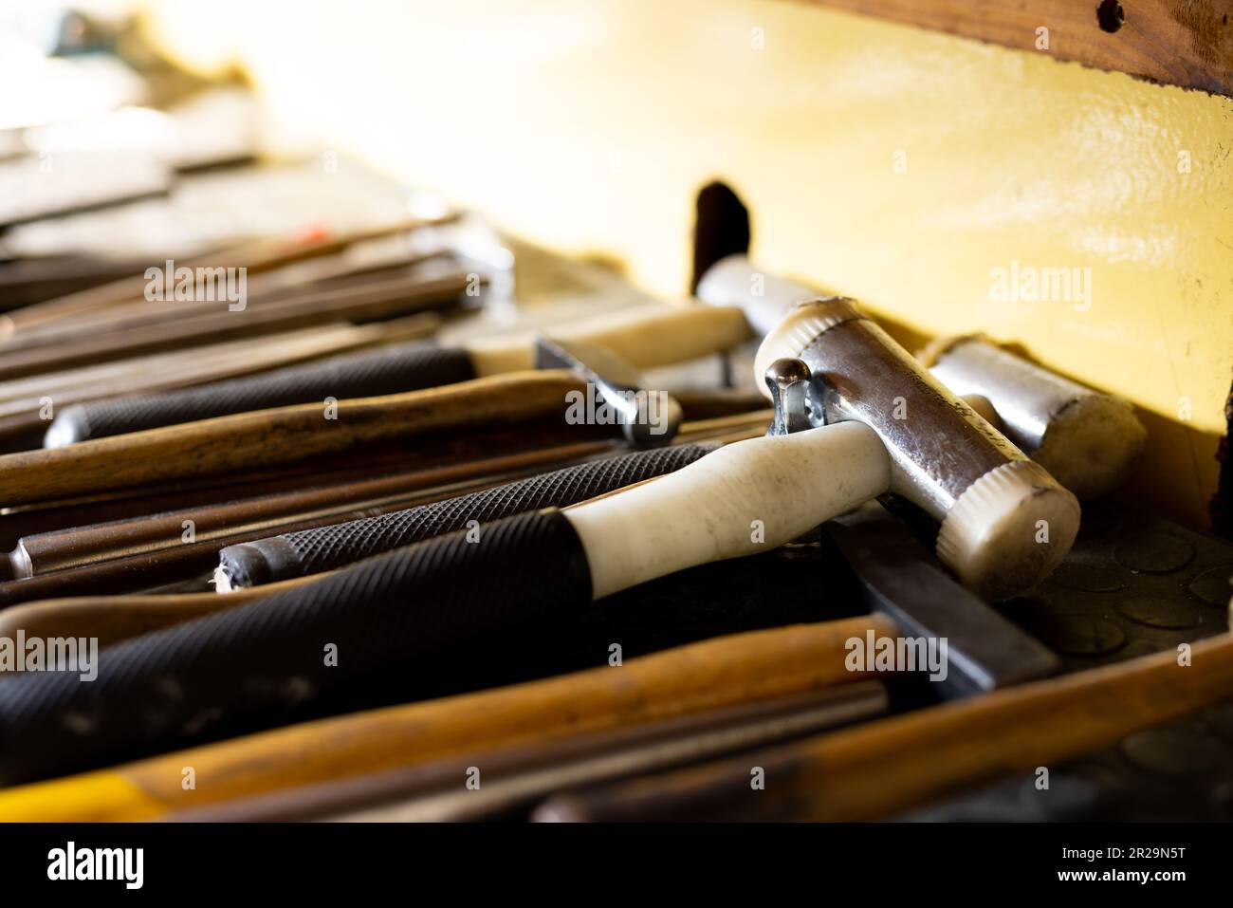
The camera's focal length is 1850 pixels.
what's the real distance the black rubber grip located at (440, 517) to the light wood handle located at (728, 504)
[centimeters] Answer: 6.8 centimetres
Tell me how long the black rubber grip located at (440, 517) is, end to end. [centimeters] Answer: 11.9 centimetres
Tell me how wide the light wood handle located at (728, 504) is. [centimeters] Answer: 2.5 centimetres
